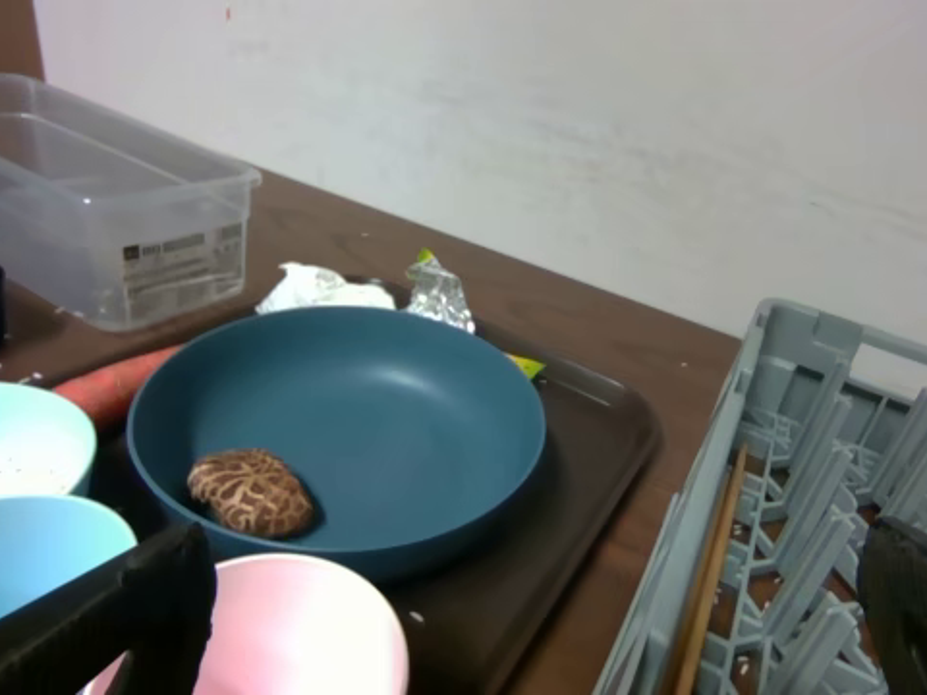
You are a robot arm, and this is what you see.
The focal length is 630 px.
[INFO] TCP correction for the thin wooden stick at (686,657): right by 0.059 m and down by 0.151 m
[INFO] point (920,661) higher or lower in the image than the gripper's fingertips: lower
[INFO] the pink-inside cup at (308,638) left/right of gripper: left
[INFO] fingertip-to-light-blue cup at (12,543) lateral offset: left by 0.163 m
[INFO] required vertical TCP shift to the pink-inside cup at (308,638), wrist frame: down by 0.077 m
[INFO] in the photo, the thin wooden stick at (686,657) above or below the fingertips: below
